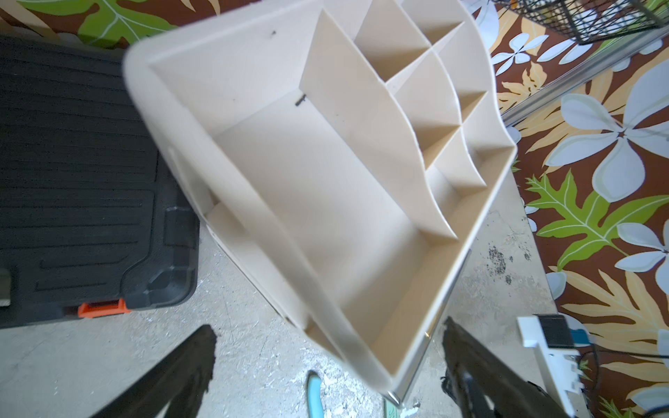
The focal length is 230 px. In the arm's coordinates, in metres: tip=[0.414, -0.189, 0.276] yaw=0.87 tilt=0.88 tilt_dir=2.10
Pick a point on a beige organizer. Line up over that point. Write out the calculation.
Beige organizer: at (340, 187)
Where the gripper would land: (332, 337)
Gap right in the picture ≈ 0.016 m
Gap up in the picture ≈ 0.075 m
Picture right, in the arm's axes = (cos(yaw), sin(yaw)) = (cos(0.87), sin(0.87)) = (0.645, 0.764)
Picture up, in the arm's axes = (-sin(yaw), cos(yaw)) = (-0.764, 0.645)
Move = gap right × picture right + gap up × picture up = 0.016 × (0.645, 0.764) + 0.075 × (-0.764, 0.645) = (-0.047, 0.061) m
Goal = tip + move = (0.414, -0.189) + (-0.047, 0.061) = (0.367, -0.128) m
Length of the move = √((-0.047)² + 0.061²) = 0.077 m
Lined up to begin with (within 0.02 m)? 0.077 ≥ 0.02, so no
